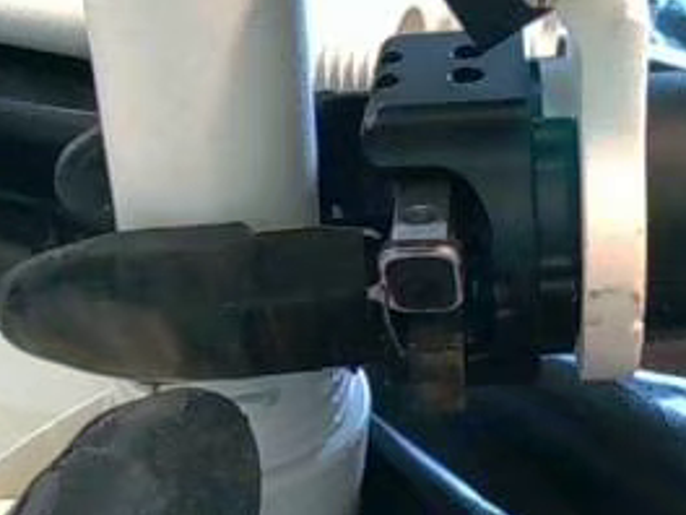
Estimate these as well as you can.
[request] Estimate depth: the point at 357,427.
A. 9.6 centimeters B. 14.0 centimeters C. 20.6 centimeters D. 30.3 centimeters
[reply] C.
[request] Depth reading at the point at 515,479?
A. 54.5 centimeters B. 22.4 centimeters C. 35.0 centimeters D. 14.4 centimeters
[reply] B.
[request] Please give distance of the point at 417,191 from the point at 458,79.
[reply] 2.2 centimeters.
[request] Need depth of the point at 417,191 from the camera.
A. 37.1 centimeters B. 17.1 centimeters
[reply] B.
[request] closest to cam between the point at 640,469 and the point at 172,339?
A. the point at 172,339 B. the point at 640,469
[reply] A.
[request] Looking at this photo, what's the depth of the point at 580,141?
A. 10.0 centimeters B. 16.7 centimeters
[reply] B.
